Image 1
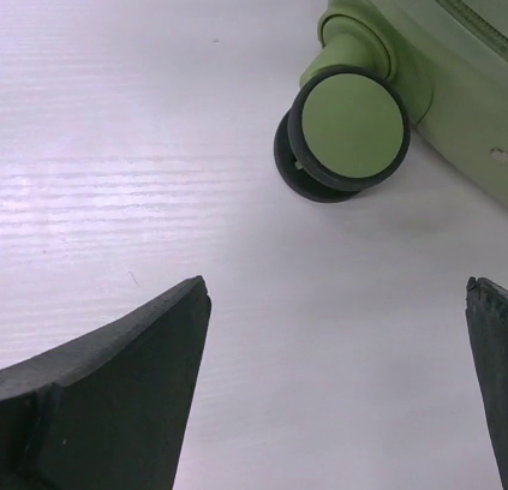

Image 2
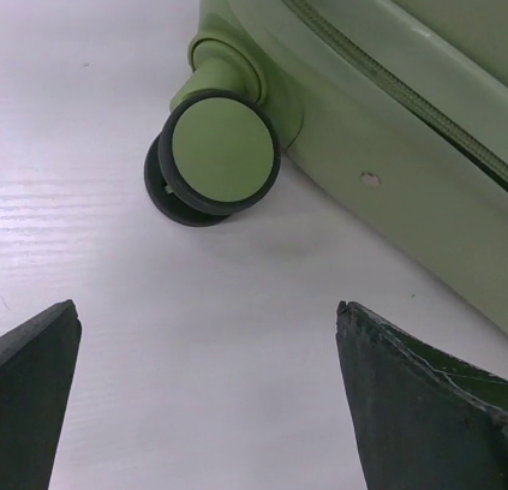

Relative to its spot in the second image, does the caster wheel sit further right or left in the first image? Right
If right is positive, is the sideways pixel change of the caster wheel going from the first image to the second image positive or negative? Negative
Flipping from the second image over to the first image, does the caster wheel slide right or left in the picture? Right
